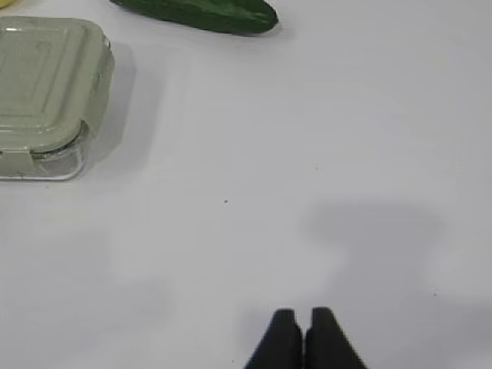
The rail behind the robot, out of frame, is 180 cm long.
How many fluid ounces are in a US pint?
16 fluid ounces
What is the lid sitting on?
A clear container
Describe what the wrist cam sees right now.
A mostly empty white surface with a few dark specks and soft shadows. A clear container with a grey-green lid sits at the left, and a dark green cucumber-like vegetable lies at the top, with a bit of something yellow in the top left corner. The dark gripper tips show at the bottom edge.
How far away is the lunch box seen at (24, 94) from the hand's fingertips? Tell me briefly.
It's 359 millimetres.
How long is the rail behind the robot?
180 cm
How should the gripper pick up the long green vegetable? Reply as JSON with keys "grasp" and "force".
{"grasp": "close the jaws across its narrow width, near the middle", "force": "gentle, so the skin isn't bruised"}
